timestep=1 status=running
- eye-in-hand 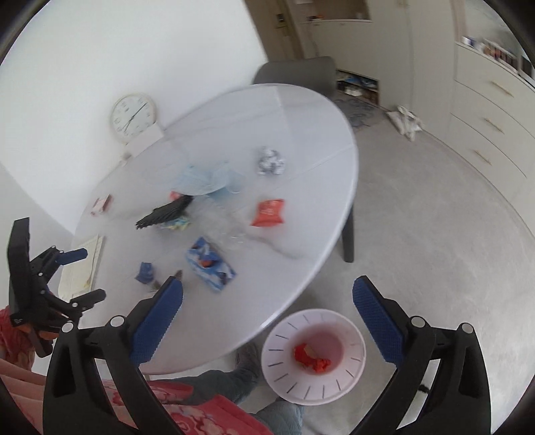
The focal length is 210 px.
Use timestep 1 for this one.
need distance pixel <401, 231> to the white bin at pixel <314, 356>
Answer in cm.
My estimate is 86.7 cm.
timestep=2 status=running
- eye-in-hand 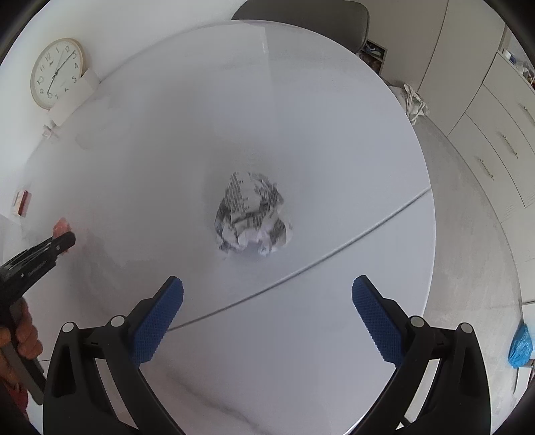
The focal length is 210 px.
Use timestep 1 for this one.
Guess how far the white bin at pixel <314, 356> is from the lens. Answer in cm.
Depth: 54.0 cm.
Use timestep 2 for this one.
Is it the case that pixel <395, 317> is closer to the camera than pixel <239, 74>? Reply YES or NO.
YES.
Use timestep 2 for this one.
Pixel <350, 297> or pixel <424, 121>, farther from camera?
Pixel <424, 121>.
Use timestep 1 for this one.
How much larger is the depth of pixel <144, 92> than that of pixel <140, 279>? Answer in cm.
The gap is 35.0 cm.
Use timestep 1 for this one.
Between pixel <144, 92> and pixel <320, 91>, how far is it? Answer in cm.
Around 81.6 cm, point to point.
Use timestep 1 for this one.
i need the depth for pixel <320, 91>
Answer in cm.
I'd estimate 72.8 cm.
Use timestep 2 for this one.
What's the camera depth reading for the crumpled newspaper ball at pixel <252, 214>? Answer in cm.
The crumpled newspaper ball at pixel <252, 214> sits about 13.6 cm away.
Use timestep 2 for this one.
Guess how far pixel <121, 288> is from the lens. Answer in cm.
It's roughly 16.8 cm from the lens.
